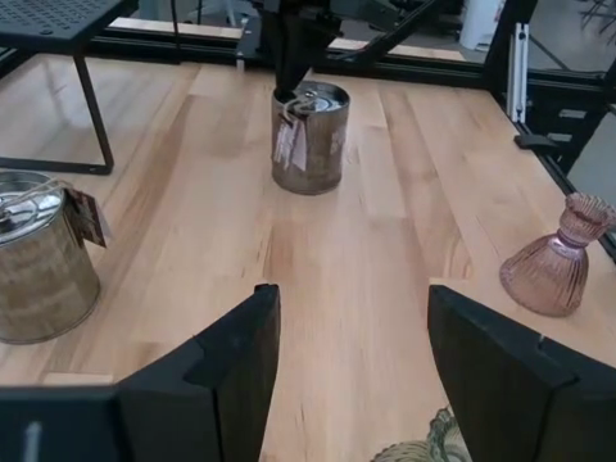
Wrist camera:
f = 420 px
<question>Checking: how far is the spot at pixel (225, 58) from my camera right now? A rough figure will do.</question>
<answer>0.67 m</answer>
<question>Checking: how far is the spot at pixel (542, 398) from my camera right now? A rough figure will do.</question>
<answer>0.06 m</answer>
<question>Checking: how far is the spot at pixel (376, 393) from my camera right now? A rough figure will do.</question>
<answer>0.28 m</answer>
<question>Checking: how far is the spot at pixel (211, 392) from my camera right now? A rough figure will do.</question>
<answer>0.06 m</answer>
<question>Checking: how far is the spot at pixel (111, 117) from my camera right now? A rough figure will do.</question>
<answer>0.52 m</answer>
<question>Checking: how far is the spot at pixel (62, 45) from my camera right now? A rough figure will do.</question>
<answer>0.34 m</answer>
